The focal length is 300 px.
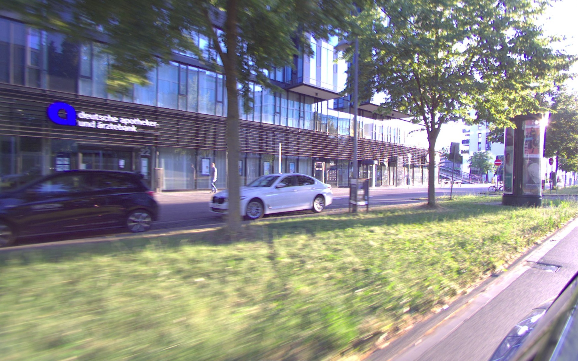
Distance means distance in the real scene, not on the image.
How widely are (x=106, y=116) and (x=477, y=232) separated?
17.0 meters

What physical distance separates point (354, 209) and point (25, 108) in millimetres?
16489

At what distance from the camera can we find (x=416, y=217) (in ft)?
32.5

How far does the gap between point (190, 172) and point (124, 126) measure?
191 inches

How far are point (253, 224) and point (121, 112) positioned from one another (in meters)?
13.3

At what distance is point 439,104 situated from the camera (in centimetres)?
1314

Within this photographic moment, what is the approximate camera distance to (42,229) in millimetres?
5794

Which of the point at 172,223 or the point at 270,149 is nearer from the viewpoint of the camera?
the point at 172,223

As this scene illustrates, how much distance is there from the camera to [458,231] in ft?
23.6

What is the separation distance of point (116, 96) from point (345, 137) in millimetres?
26689

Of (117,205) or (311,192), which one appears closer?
(117,205)

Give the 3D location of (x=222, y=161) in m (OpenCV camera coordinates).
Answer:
(-4.49, -1.05, 21.45)

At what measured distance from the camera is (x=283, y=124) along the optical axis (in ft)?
80.7

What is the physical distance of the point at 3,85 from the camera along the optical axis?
13693 millimetres

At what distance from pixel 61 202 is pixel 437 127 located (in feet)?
43.5

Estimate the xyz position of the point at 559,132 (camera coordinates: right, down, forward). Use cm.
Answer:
(2141, -334, 2330)

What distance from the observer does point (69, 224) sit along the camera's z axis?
6071 mm

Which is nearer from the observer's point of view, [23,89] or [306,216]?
[306,216]

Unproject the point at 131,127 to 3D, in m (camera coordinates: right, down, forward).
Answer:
(-8.62, -2.68, 16.77)

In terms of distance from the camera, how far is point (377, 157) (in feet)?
109

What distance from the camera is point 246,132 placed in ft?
73.0

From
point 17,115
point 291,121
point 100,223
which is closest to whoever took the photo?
point 100,223

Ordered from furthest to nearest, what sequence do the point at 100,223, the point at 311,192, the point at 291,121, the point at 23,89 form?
the point at 291,121, the point at 23,89, the point at 311,192, the point at 100,223
